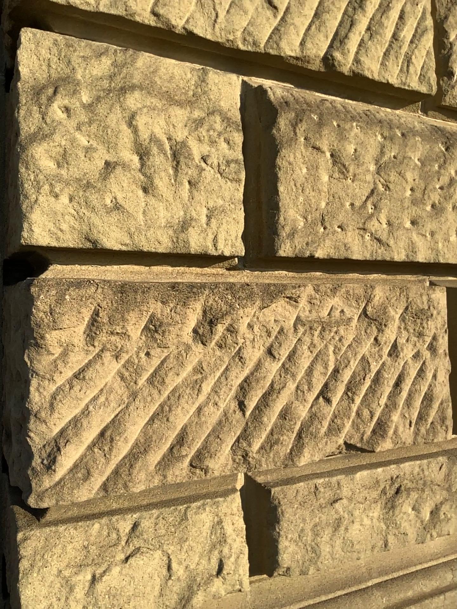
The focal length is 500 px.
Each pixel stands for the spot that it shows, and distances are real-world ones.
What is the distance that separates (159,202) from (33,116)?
298 millimetres

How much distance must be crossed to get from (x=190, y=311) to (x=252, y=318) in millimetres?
161

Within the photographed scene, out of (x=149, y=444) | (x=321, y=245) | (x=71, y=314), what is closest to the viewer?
(x=71, y=314)

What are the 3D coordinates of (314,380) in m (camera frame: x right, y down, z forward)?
(0.22, 0.21, 1.26)

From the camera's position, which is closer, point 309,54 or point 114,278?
point 114,278

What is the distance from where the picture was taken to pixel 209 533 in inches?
44.3

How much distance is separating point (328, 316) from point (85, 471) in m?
0.68

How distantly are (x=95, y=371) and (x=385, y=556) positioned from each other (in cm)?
100

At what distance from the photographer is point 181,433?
1.10m

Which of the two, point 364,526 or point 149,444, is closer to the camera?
point 149,444

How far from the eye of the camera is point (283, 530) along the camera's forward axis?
1.23 metres

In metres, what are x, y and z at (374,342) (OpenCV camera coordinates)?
(0.39, 0.12, 1.35)

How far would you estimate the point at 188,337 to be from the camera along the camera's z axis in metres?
1.11

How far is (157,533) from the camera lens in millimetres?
1074

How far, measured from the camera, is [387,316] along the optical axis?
53.7 inches

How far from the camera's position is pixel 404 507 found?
137 cm

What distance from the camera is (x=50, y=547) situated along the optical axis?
997mm

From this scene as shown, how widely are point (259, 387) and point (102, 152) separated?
24.8 inches

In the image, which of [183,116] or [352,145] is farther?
[352,145]

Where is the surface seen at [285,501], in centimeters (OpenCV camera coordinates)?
(14, 50, 123)

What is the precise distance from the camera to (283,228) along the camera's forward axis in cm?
124

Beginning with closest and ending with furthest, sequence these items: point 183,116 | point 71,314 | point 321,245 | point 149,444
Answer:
1. point 71,314
2. point 149,444
3. point 183,116
4. point 321,245

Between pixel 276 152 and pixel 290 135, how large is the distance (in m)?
0.05
